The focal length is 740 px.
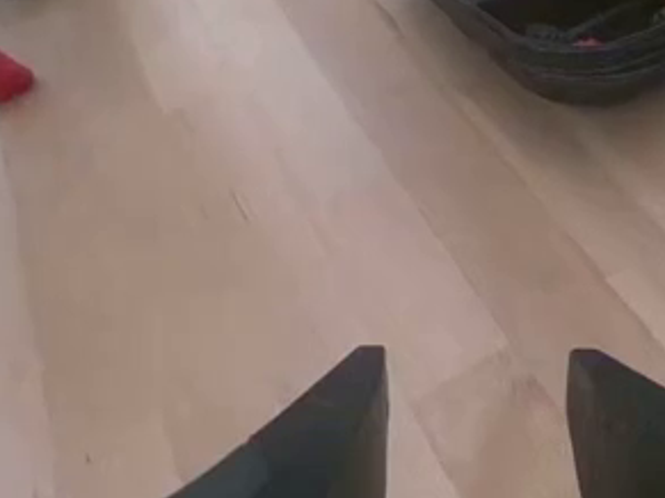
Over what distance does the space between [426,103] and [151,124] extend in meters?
0.16

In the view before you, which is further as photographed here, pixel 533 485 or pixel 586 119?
pixel 586 119

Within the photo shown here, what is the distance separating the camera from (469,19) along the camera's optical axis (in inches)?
13.51

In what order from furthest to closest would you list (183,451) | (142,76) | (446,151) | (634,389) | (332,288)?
(142,76) > (446,151) > (332,288) > (183,451) > (634,389)

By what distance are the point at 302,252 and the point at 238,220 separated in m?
0.04

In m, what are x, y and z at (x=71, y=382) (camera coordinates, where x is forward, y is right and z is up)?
(0.342, -0.114, -0.059)

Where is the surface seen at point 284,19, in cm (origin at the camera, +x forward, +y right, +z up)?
(46.9, -2.8, 14.1)

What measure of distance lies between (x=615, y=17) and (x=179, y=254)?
0.822 feet

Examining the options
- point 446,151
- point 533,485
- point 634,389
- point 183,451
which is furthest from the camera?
point 446,151

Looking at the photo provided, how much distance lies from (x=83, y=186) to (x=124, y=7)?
0.17 meters

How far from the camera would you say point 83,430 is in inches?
12.75

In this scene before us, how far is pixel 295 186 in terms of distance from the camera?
37.6cm

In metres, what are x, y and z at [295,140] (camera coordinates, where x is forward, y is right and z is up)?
(0.397, -0.018, 0.057)

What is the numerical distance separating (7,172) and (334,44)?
0.666ft

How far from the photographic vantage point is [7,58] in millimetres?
497

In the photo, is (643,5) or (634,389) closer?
(634,389)

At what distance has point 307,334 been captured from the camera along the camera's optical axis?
31.9 cm

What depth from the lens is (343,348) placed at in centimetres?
30.9

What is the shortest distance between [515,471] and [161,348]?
0.17 meters

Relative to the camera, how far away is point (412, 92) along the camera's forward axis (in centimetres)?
39.3

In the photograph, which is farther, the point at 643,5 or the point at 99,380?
the point at 643,5

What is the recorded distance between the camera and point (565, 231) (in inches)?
12.17

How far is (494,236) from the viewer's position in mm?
320
